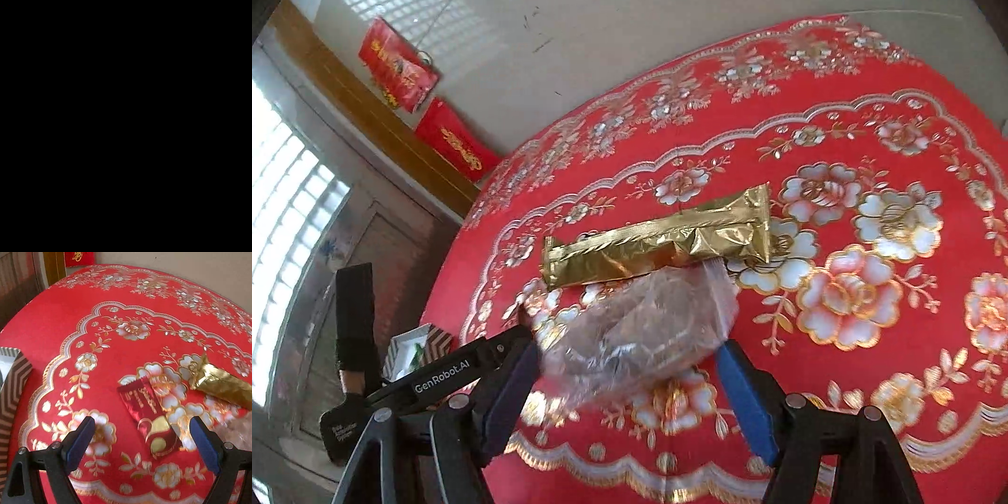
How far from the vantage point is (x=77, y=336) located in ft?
0.57

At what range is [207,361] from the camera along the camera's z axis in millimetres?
126

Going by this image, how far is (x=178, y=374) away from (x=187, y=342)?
61 mm

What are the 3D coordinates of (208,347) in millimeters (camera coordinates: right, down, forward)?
(131, -52, 182)

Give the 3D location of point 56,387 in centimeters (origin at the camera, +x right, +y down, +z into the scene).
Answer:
(-7.9, 1.0, 13.8)

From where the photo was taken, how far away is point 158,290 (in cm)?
25.8

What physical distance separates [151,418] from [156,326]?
5.49 inches

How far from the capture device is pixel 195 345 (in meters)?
0.18

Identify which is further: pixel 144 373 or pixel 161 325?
pixel 161 325

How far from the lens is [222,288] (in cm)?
30.4

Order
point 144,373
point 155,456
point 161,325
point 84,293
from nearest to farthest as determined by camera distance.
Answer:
point 155,456 < point 144,373 < point 161,325 < point 84,293

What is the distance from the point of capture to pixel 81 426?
94 millimetres

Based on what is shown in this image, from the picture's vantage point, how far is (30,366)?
140mm

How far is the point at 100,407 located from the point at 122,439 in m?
0.04

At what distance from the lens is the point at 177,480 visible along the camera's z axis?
0.317ft

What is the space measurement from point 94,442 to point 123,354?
10.6cm

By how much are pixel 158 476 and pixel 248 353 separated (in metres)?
0.29

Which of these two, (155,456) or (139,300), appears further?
(139,300)

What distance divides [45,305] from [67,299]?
55 millimetres

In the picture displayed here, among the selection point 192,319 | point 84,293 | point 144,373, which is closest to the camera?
point 144,373

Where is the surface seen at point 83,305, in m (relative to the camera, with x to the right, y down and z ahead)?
(-0.082, -0.133, 0.212)

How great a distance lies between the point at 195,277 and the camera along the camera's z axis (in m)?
0.32
